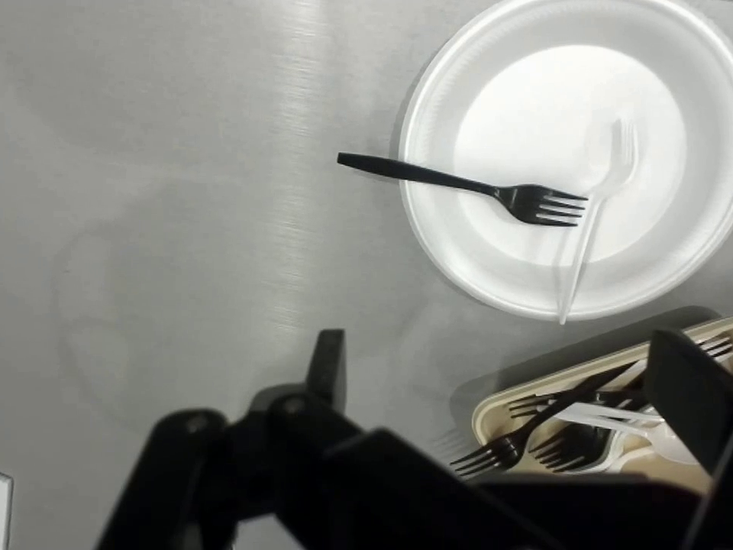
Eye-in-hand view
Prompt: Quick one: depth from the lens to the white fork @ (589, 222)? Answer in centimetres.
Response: It's about 40.0 cm away.

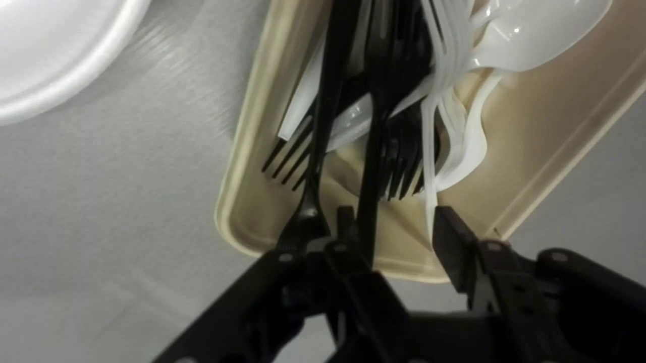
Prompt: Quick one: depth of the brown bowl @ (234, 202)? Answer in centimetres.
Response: It's about 15.6 cm away.

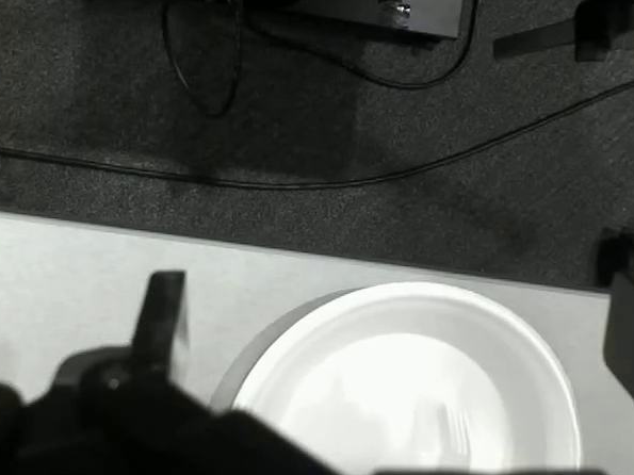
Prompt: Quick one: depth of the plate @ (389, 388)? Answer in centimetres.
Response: It's about 50.0 cm away.

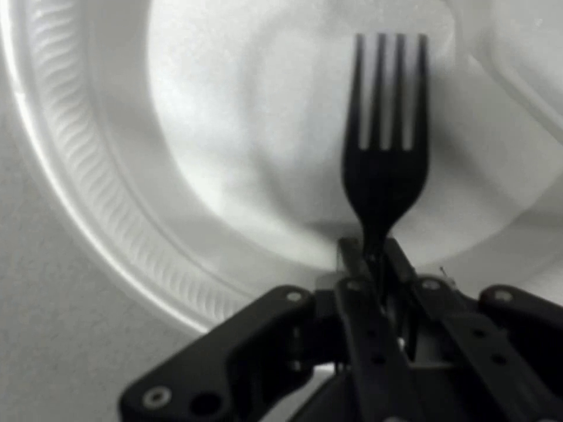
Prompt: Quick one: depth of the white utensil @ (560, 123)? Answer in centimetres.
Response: It's about 15.1 cm away.

